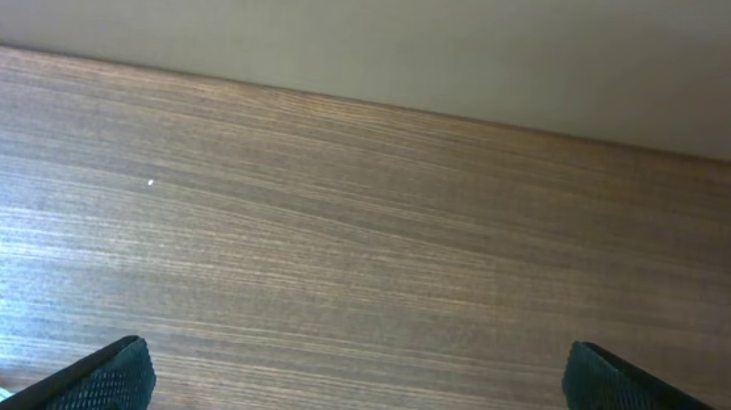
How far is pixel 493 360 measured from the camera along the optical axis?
0.353 metres

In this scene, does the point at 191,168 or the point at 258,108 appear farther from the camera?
the point at 258,108

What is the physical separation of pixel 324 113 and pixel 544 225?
23.2cm

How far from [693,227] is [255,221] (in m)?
0.433

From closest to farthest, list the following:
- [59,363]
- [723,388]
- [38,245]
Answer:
[59,363], [38,245], [723,388]

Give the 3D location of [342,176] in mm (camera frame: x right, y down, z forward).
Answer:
(-20, -25, 378)

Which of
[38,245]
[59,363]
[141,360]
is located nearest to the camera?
[141,360]

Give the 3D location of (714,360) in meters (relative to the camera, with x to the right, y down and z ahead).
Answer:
(0.319, 0.143, 0.393)

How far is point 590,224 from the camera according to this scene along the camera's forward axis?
41.4cm

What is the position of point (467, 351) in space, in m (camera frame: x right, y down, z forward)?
(0.084, 0.120, 0.351)

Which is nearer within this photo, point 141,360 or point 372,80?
point 141,360

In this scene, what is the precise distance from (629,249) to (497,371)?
0.604ft

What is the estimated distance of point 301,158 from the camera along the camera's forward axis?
0.376 metres

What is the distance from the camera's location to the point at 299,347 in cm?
32.6

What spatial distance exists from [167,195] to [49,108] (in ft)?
0.407

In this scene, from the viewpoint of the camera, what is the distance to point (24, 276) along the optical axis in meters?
0.304

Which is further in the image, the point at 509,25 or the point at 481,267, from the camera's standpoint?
the point at 481,267

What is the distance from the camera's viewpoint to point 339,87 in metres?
0.385

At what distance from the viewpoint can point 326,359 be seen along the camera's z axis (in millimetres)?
328

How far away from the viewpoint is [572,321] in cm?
37.8

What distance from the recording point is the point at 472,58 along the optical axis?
0.336m

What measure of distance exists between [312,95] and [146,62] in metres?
0.147

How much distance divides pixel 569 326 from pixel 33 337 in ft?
1.382
